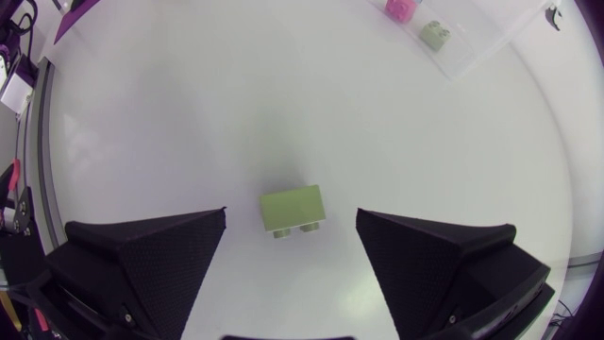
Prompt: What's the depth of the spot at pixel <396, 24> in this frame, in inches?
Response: 7.9 inches

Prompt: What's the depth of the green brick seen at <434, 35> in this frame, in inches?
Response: 6.7 inches

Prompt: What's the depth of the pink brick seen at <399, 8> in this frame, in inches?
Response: 7.0 inches

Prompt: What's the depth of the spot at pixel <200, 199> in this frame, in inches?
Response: 5.3 inches

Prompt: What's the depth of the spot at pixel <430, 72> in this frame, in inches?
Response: 7.2 inches

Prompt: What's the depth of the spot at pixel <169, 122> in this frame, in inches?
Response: 5.9 inches

